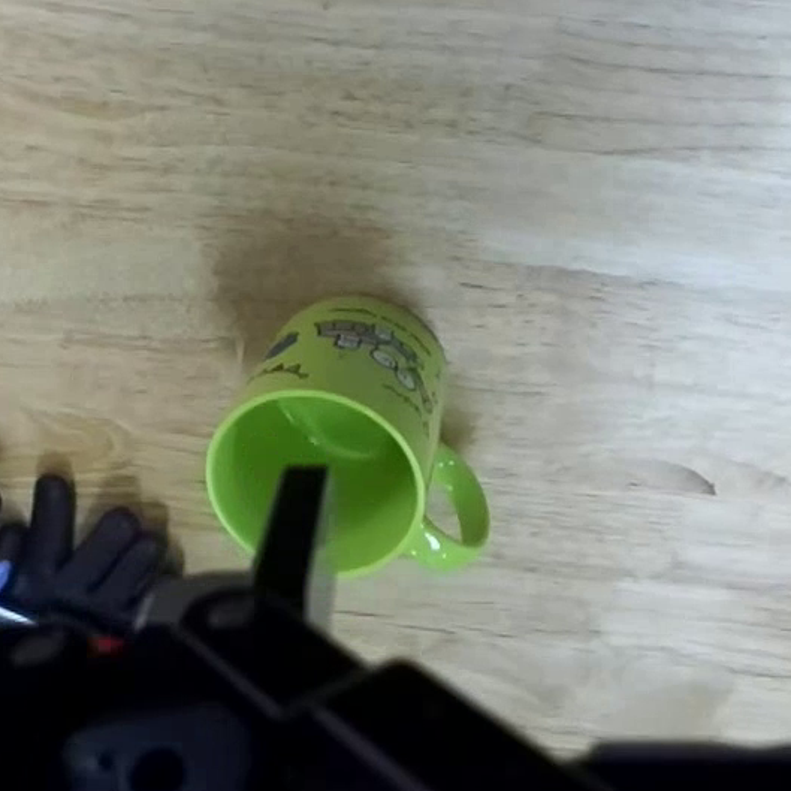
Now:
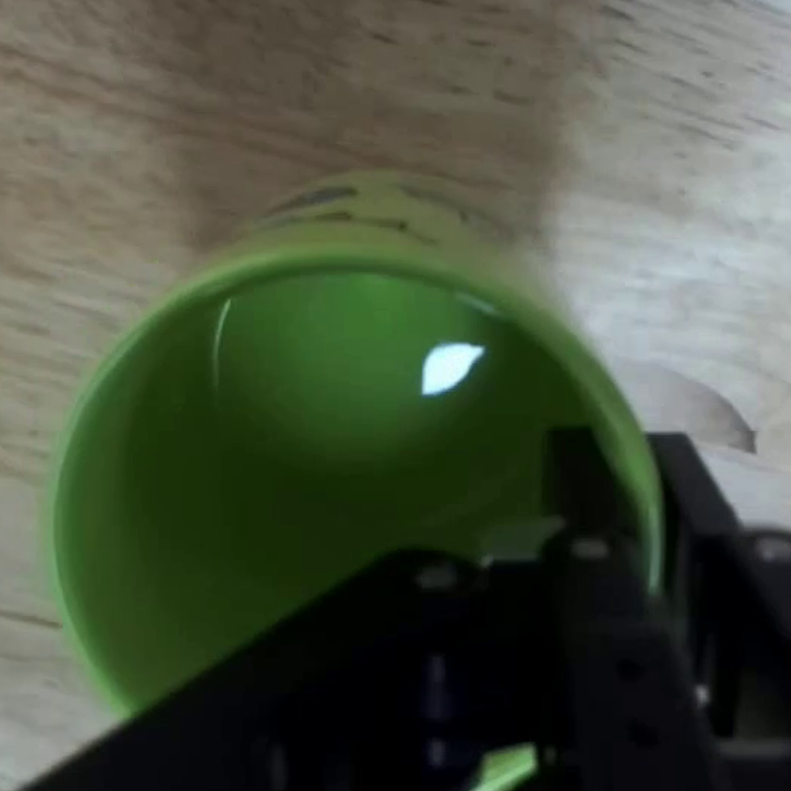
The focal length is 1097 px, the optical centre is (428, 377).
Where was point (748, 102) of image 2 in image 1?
[675, 329]
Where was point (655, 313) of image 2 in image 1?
[646, 434]
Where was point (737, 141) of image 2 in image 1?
[673, 348]
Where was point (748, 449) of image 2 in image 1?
[711, 493]
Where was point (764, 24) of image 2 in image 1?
[676, 292]
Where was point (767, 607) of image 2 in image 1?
on the gripper
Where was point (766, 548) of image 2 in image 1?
on the gripper
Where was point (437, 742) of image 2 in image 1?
on the gripper
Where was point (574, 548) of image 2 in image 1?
on the gripper
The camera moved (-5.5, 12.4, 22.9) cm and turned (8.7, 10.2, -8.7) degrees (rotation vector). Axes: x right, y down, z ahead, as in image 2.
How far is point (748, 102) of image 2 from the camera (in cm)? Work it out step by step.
Match in image 1: (675, 329)
Lens distortion: small
Corrected for the turn = (675, 329) rotated by (-8.7, -10.2, 8.7) degrees = (469, 518)
Disparity in y = 518 - 102 = 416 px
Pixels from centre = 518 - 377 = 141 px
Depth = (focal length × move down - pixels from centre × move ahead) / disparity = (1097 × 12.4 - 141 × 22.9) / 416 = (13602.8 - 3228.9) / 416 = 10373.9 / 416 = 24.9 cm
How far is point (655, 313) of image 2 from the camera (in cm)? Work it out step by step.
Match in image 1: (646, 434)
Lens distortion: small
Corrected for the turn = (646, 434) rotated by (-8.7, -10.2, 8.7) degrees = (427, 619)
Disparity in y = 619 - 313 = 306 px
Pixels from centre = 619 - 377 = 242 px
Depth = (focal length × move down - pixels from centre × move ahead) / disparity = (1097 × 12.4 - 242 × 22.9) / 306 = (13602.8 - 5541.8) / 306 = 8061 / 306 = 26.3 cm
